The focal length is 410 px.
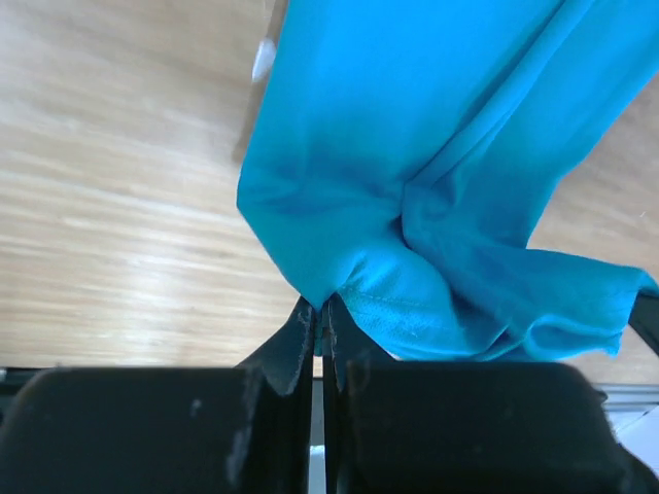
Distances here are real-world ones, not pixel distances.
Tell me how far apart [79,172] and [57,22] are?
0.06 metres

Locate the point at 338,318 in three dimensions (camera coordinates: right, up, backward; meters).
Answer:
(0.002, -0.019, -0.113)

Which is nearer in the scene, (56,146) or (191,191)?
(56,146)

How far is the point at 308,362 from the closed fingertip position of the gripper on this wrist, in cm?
6.8

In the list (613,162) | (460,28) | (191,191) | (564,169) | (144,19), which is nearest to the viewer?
(144,19)

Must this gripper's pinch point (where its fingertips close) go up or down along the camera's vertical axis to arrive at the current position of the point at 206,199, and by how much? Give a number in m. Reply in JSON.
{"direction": "up", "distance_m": 0.044}

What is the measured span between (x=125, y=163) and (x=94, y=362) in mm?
150

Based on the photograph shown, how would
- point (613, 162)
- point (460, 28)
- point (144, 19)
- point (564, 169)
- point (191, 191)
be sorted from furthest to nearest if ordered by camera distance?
point (613, 162) > point (564, 169) > point (191, 191) > point (460, 28) > point (144, 19)

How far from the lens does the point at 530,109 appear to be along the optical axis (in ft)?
0.70

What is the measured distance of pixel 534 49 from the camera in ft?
0.63

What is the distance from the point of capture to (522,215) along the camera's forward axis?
0.24 metres

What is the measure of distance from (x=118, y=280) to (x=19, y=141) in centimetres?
8.7

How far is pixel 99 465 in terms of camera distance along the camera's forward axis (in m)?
0.03

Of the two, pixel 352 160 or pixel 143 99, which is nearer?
pixel 143 99

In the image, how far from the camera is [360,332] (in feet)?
0.33

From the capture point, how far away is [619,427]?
0.71 metres

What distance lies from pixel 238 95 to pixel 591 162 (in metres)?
0.23

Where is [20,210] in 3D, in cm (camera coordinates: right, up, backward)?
(-14.5, 1.8, -18.6)

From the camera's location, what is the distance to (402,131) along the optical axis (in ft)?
0.64

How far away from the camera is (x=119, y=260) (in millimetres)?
218

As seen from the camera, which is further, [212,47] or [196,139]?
[196,139]

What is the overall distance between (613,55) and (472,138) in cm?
7.8

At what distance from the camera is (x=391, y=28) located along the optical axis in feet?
0.55

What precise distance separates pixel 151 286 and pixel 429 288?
0.524 ft

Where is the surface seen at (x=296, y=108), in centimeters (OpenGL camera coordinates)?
(-1.5, 6.0, -17.3)

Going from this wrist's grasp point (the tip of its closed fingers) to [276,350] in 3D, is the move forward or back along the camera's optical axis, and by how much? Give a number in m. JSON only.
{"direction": "back", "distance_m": 0.060}

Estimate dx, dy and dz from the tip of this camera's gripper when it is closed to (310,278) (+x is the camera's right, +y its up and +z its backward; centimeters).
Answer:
(-0.4, 0.7, 0.0)
